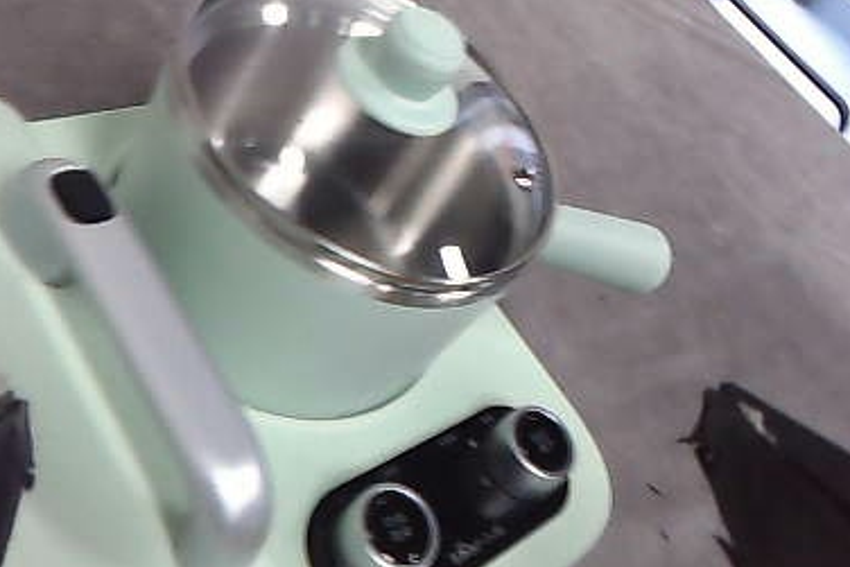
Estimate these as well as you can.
Tell me the distance from the viewpoint to the lid at (362, 134). Answer in a sentence.
The lid at (362, 134) has a depth from the camera of 352 mm.
Which way, and how far, should the hand shift sideways to be centered on the lid at (362, 134)? Answer in a sentence.
The sideways correction needed to align the end effector with the lid at (362, 134) is 3 mm left.
